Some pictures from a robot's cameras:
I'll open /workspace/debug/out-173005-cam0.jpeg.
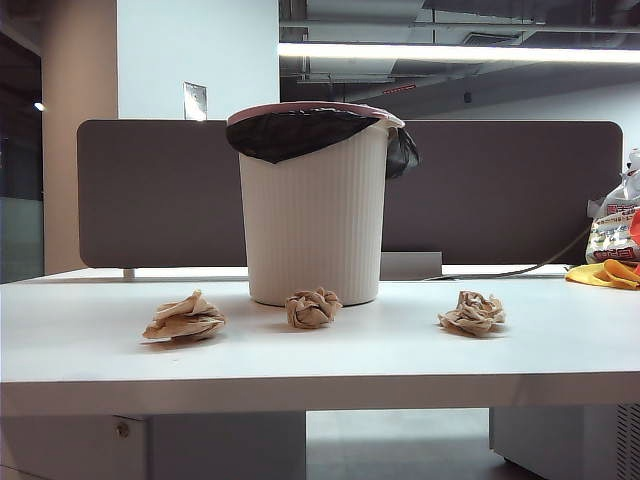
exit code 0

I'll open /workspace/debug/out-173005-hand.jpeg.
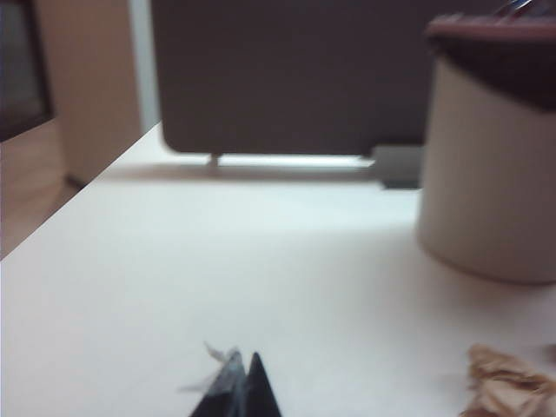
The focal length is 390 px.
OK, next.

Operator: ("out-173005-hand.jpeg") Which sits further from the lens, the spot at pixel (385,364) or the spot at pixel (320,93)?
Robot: spot at pixel (320,93)
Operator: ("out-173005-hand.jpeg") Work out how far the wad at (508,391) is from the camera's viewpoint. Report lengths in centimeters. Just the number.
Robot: 28.8
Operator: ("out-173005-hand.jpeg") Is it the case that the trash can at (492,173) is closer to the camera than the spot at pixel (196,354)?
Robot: no
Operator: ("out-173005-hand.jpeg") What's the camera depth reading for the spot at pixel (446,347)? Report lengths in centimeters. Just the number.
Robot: 35.5
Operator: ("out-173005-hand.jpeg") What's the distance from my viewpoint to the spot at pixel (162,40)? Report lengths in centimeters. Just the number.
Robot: 69.4
